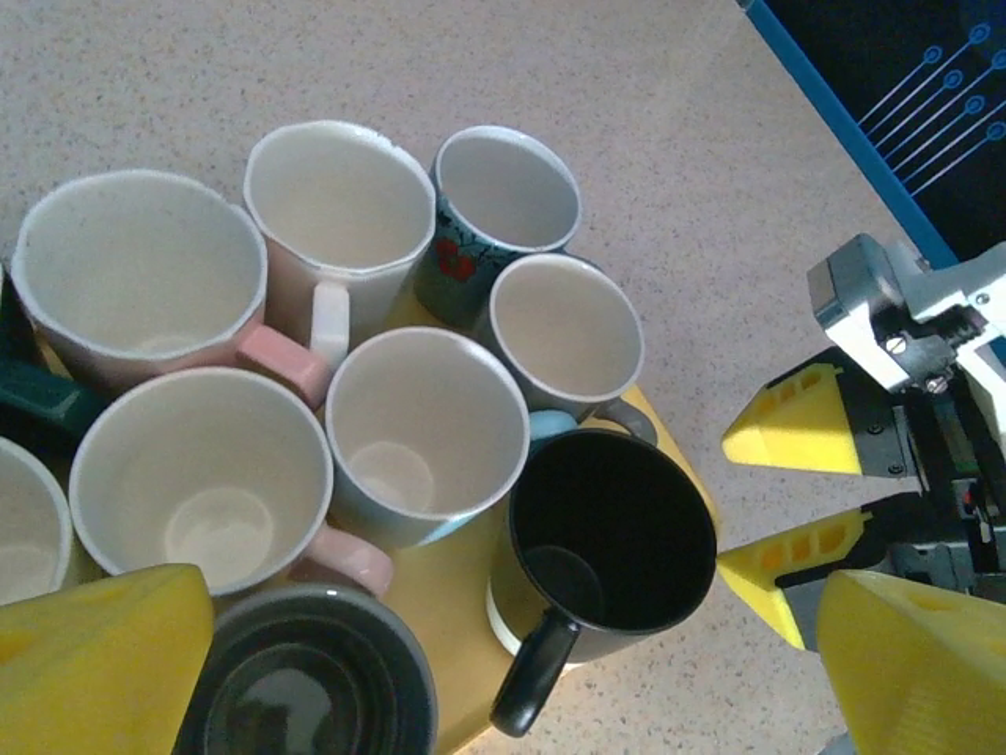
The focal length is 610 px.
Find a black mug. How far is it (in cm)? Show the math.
Position in the image: (605, 551)
Edges: (490, 619), (687, 478)
Apparent size = √((687 − 490)² + (619 − 478)²) = 242 px
True size ≈ 11.7 cm
Distance from the camera = focal length × true size / apparent size = 610 × 11.7 / 242 = 29.5 cm
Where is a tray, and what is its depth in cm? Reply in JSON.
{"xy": [442, 578], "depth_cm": 31.6}
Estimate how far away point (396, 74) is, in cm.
48.2
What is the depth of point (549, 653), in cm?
22.2
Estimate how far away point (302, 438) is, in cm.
23.0
